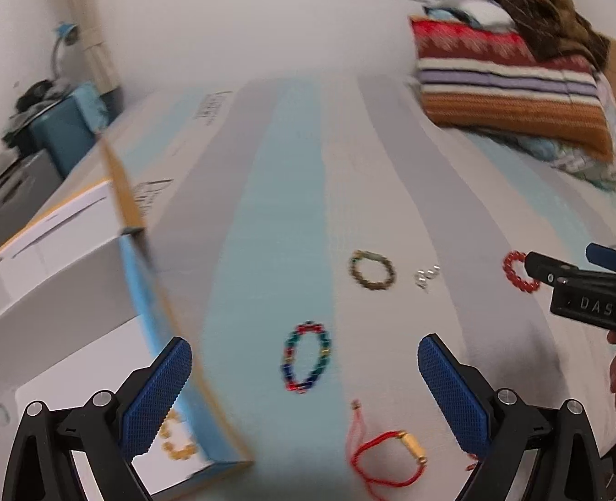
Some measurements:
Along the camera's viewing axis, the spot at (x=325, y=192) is 19 in out.
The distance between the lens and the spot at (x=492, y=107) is 24 in.
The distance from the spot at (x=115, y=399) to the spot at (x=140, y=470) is 10 in.
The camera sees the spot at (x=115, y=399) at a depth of 2 in.
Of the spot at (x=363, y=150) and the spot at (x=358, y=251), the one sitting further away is the spot at (x=363, y=150).
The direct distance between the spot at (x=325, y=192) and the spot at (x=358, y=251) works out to 6 in.
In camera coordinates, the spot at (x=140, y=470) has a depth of 7 in.
